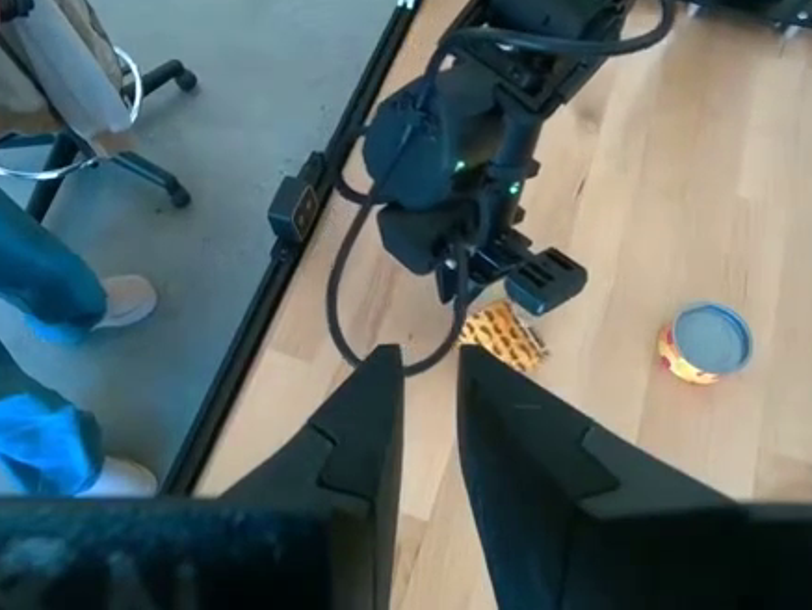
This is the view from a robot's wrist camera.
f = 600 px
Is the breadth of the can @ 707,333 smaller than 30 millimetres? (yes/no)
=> no
